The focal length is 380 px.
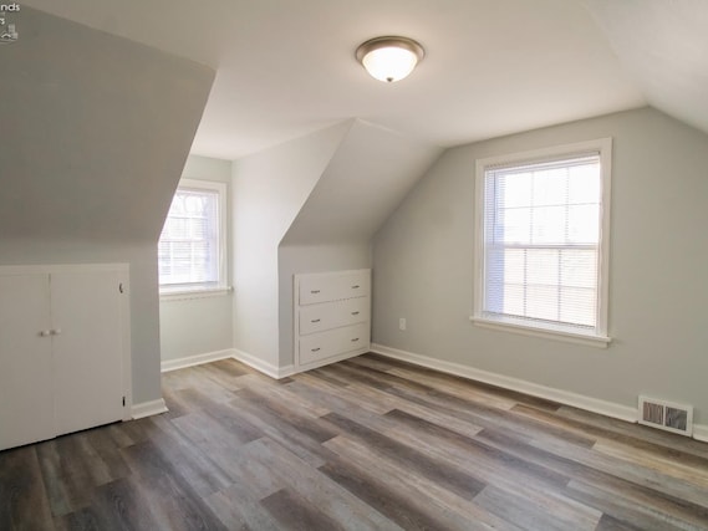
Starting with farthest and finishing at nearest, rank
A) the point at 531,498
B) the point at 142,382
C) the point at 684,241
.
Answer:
the point at 142,382 > the point at 684,241 > the point at 531,498

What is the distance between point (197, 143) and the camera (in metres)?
3.73

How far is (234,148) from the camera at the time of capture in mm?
3935

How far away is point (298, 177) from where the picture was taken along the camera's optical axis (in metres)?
3.57

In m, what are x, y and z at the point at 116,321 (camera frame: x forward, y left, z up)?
(2.90, 1.77, -0.42)

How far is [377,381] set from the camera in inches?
146

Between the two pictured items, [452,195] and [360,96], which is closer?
[360,96]

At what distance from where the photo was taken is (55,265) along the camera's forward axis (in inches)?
106

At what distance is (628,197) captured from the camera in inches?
109

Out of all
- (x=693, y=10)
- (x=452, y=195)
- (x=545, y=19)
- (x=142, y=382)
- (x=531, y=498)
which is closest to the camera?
(x=693, y=10)

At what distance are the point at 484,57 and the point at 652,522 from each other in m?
2.50

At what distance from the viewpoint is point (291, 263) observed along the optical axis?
3.94 m

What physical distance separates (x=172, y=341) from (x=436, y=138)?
3405 millimetres

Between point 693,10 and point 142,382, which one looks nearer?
point 693,10

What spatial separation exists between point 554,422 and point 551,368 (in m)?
0.53

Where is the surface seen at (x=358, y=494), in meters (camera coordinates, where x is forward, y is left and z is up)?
(2.03, -0.03, -1.23)

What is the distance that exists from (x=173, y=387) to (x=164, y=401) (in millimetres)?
342

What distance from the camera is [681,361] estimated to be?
257 centimetres

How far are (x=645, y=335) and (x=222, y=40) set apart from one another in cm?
336

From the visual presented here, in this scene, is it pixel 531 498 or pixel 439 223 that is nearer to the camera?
pixel 531 498

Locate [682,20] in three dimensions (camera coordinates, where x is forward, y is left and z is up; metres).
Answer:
(1.32, -1.19, 0.89)

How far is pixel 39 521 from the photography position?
1881 millimetres

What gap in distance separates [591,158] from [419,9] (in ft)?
6.91
